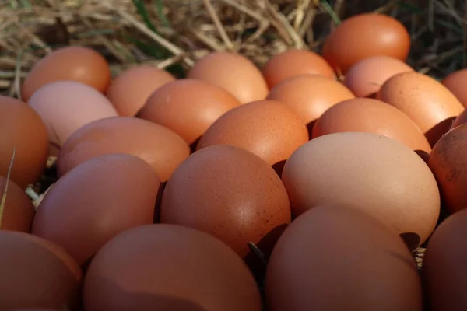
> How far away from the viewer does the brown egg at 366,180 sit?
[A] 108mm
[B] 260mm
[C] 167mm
B
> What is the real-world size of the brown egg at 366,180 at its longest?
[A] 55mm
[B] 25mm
A
